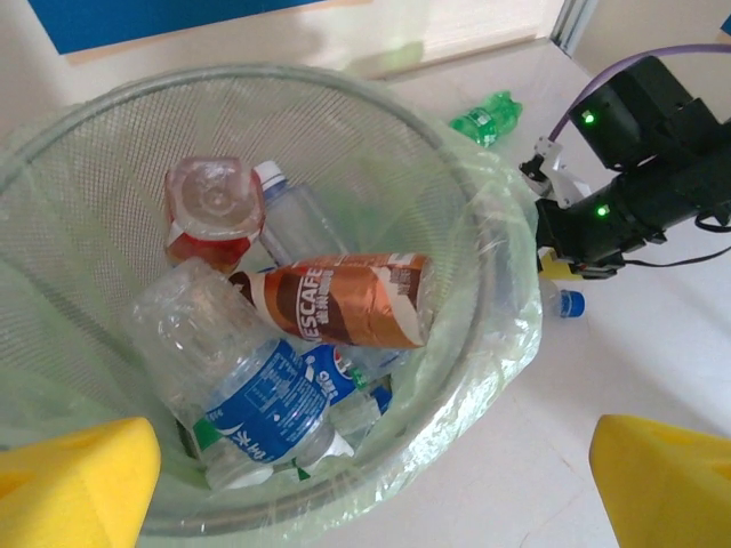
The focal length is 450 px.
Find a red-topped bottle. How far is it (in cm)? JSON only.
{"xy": [213, 207], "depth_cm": 27.6}
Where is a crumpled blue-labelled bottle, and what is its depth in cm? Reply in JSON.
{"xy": [246, 400], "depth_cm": 24.7}
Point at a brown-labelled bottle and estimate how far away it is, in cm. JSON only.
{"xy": [343, 303], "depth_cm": 26.1}
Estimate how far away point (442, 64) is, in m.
0.773
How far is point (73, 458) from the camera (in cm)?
7.3
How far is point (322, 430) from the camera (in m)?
0.272
